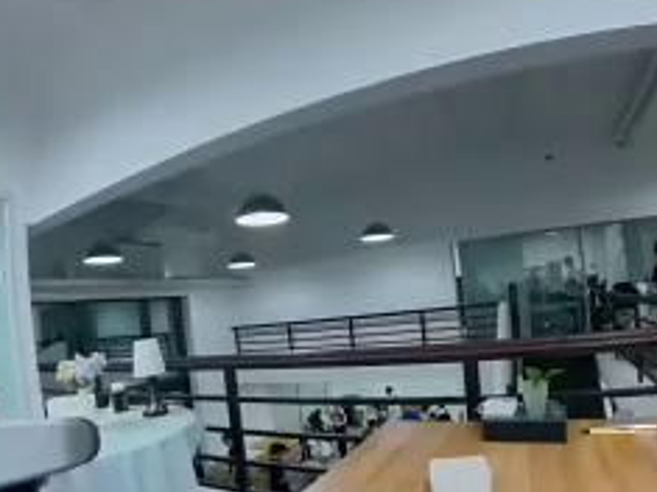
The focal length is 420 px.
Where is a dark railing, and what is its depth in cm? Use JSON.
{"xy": [437, 322], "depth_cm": 710.5}
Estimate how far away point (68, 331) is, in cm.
572.3
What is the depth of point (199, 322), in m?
7.28
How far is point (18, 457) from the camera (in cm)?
15.6
